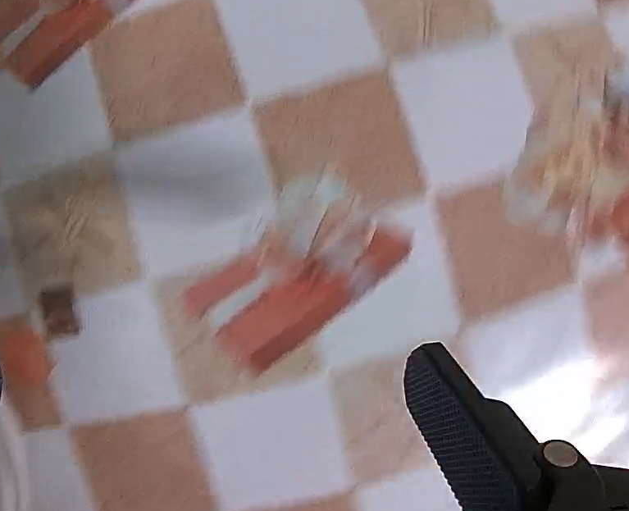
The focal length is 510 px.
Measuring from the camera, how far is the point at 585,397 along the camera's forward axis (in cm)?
22.8

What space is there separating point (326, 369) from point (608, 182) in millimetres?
165

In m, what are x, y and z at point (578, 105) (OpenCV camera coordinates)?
(0.135, -0.068, 0.219)

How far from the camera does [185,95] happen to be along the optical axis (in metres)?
0.21

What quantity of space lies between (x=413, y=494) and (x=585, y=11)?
0.26 metres

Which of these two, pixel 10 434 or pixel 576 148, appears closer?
pixel 10 434

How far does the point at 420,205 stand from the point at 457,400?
5.38 inches

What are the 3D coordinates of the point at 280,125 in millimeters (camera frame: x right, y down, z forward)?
(-14, -56, 215)

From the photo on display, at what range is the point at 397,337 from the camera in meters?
0.22

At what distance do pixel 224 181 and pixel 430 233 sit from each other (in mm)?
94

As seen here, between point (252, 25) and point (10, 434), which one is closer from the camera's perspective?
point (10, 434)

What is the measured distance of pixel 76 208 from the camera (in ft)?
0.70

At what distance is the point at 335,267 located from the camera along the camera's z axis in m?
0.22

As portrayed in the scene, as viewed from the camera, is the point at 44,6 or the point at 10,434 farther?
the point at 44,6

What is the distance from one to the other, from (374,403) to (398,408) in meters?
0.01

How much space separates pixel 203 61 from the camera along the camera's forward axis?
21.1cm

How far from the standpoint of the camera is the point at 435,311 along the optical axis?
0.22 metres

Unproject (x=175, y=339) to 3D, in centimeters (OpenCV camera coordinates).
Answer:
(-6.1, 3.9, 21.9)

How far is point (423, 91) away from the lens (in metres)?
0.22

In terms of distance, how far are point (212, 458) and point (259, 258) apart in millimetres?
98

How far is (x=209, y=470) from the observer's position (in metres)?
0.22
